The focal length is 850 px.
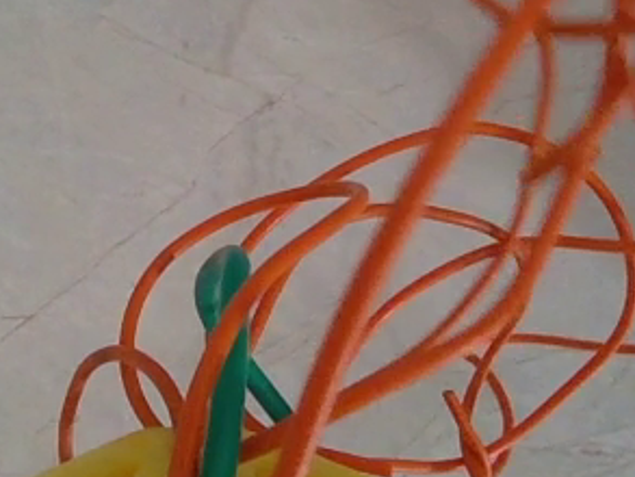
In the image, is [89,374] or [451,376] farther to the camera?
[451,376]

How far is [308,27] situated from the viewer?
269 mm

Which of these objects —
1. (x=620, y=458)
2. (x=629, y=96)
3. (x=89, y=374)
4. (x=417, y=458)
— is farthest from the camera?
(x=629, y=96)

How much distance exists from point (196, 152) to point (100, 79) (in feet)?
0.117

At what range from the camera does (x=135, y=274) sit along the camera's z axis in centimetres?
23.4

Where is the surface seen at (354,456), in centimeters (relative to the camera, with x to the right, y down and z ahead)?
(0.9, 5.9, 24.5)

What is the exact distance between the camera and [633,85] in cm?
30.2

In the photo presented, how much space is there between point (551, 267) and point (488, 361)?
0.040m

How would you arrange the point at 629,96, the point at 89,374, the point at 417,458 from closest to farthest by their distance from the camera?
the point at 89,374 < the point at 417,458 < the point at 629,96

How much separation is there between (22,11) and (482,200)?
15.2cm

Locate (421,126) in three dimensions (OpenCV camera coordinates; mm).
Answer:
(32, -36, 275)

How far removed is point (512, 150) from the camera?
28.4 cm

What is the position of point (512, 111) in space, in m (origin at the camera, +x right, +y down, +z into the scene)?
(0.063, -0.042, 0.287)

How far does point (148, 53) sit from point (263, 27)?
0.125 feet

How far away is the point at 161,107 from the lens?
0.247 metres

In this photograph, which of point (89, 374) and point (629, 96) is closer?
point (89, 374)

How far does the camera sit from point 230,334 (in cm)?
7.6

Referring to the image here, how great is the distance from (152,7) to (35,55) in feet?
0.129

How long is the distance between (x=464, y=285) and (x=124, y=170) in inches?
4.24

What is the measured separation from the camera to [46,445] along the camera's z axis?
21.8 cm

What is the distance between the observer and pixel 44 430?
218 millimetres

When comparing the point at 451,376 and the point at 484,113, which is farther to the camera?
the point at 484,113

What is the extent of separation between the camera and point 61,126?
0.235 meters
